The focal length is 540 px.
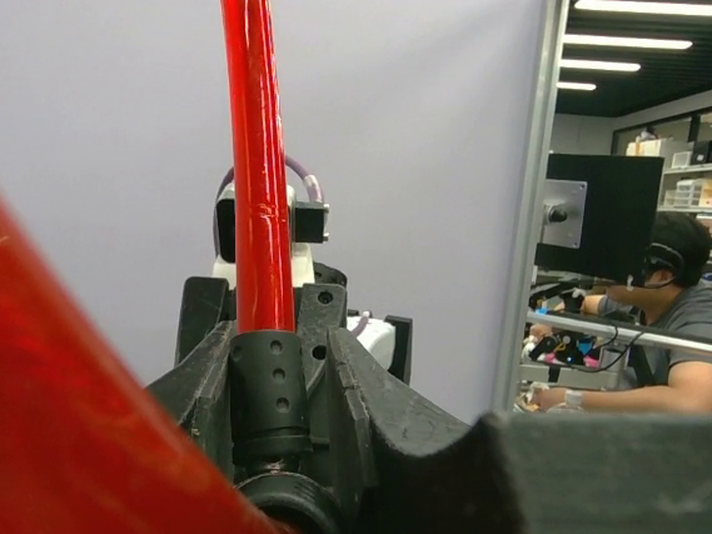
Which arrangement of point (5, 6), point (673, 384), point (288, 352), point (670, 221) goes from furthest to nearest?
1. point (670, 221)
2. point (673, 384)
3. point (5, 6)
4. point (288, 352)

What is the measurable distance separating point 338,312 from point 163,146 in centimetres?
68.8

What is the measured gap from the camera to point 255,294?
0.12 m

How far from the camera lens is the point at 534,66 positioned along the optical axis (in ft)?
2.72

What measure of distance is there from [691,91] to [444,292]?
463.0 cm

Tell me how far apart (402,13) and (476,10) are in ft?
0.35

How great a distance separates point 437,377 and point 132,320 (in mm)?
512

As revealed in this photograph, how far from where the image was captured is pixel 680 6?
381.3 cm

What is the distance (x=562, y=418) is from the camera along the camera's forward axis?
0.04 m

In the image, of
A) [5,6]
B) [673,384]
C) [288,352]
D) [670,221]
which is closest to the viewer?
[288,352]

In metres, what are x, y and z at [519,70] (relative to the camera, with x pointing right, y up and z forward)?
(0.239, 0.291, 0.832)

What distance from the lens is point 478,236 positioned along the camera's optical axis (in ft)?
2.83

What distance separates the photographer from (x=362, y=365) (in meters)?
0.11

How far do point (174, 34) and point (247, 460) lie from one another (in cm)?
86.7

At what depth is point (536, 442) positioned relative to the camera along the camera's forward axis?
3.6cm

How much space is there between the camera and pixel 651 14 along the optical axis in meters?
3.90

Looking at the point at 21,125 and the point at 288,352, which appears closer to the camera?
the point at 288,352

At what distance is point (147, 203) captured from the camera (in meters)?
0.85

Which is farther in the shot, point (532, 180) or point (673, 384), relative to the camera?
point (673, 384)

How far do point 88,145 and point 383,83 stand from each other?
486 millimetres

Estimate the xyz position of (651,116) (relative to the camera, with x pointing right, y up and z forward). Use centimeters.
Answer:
(231.4, 118.9, 456.3)

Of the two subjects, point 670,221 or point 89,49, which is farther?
point 670,221

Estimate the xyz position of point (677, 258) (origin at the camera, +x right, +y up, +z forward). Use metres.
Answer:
(0.811, 0.022, 1.476)
